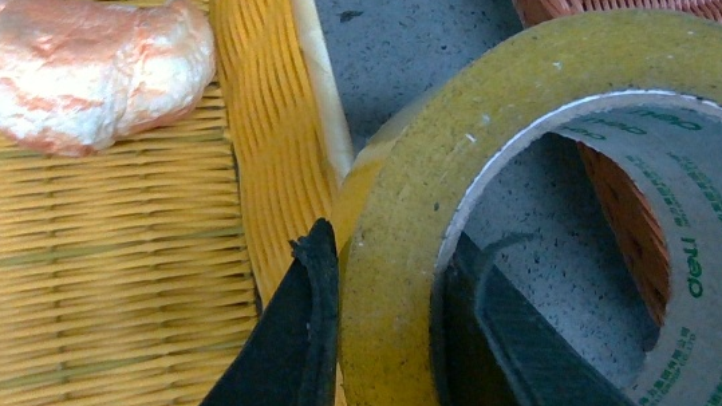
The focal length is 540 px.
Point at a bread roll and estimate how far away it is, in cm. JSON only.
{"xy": [71, 77], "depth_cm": 18.5}
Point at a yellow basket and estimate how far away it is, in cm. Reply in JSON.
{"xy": [81, 291], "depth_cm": 20.8}
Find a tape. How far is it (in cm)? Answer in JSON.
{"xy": [655, 87], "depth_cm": 8.6}
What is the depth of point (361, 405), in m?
0.080
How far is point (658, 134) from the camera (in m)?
0.109
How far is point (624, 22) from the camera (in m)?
0.087
